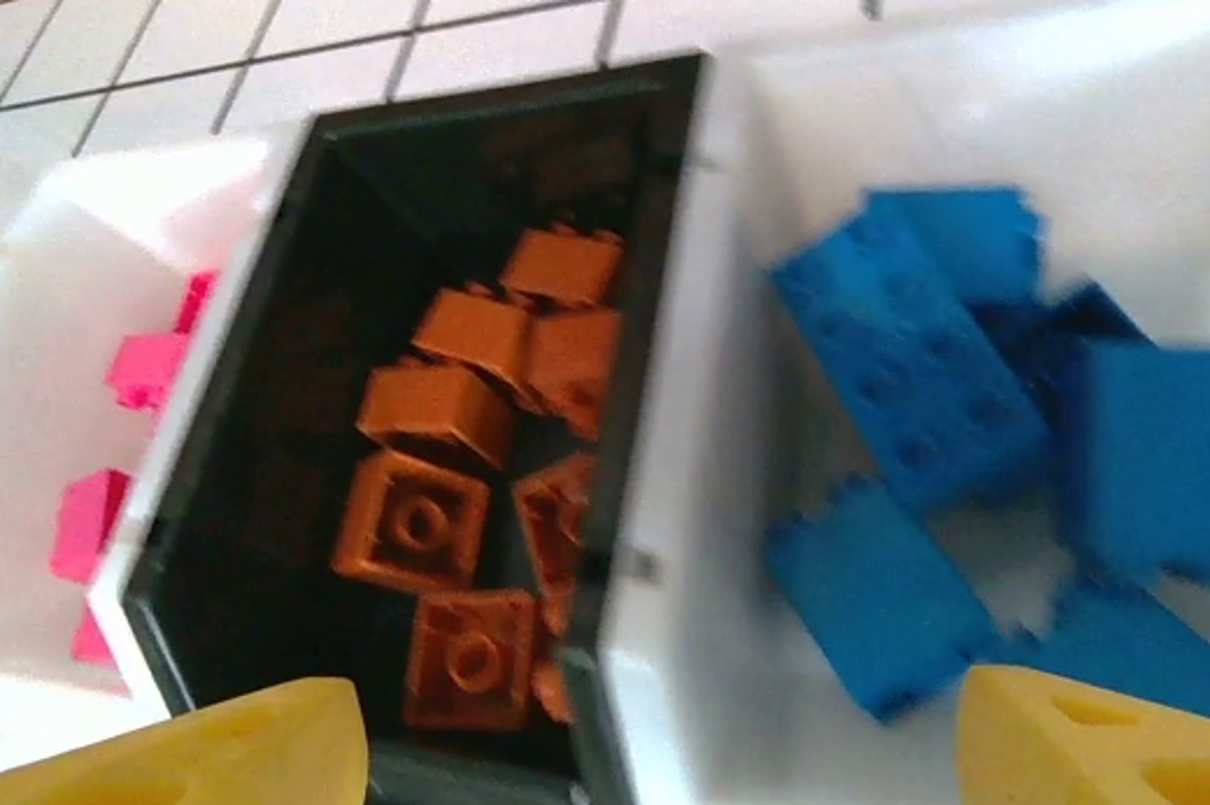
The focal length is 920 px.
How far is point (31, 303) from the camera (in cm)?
29.8
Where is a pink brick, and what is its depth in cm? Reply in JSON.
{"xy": [94, 501], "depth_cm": 29.1}
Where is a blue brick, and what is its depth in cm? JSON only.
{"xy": [885, 606], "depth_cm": 18.5}
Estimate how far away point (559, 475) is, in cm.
23.9
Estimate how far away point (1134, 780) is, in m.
0.067
